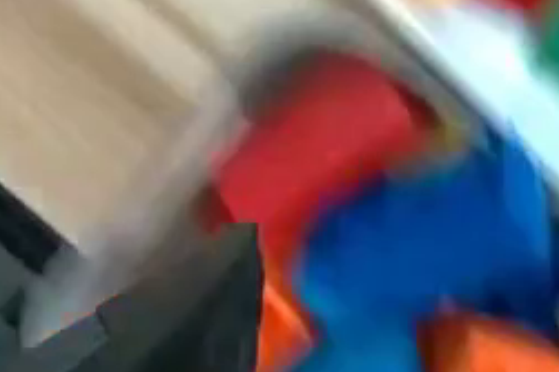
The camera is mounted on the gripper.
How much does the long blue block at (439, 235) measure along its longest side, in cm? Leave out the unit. 6.8
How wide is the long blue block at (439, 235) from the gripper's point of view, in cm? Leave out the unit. 3.3
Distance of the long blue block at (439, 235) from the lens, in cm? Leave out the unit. 18.1
